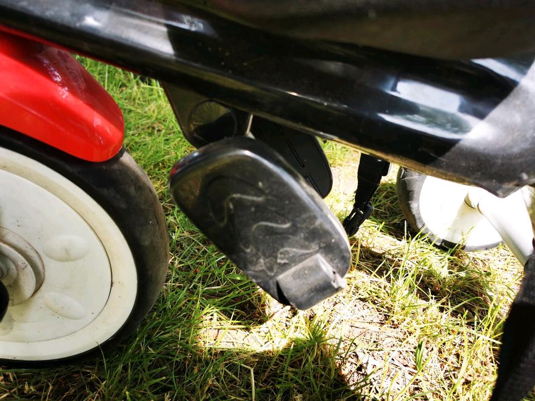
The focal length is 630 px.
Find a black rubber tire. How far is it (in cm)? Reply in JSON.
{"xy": [413, 210], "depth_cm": 79.2}
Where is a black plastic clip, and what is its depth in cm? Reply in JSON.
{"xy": [356, 219], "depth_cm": 68.5}
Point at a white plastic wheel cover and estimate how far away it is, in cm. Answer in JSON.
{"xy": [454, 215], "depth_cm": 79.8}
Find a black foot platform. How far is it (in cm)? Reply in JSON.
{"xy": [263, 219], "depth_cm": 48.7}
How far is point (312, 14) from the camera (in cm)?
43.8
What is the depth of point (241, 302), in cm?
70.9
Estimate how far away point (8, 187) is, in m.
0.53
